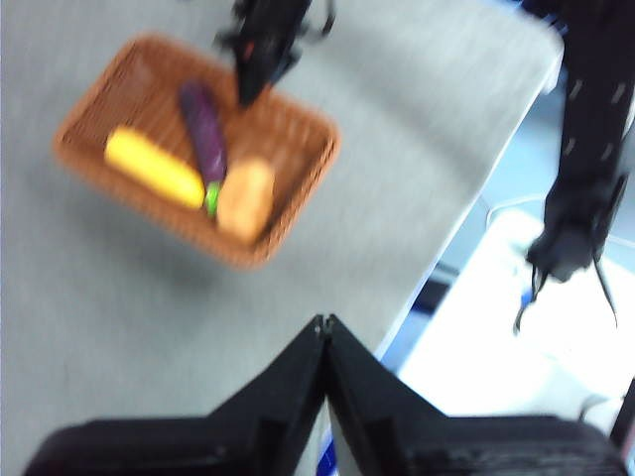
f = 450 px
Shifting the tan potato which way, left or right in the camera view, would widen the horizontal gap between it and the yellow corn cob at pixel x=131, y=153? Right.
Nudge the tan potato a little leftward in the picture: are the yellow corn cob and the tan potato then closer together or further apart? Closer together.
Is the basket at pixel x=135, y=93 closer to the image's left edge than to its right edge? Yes.
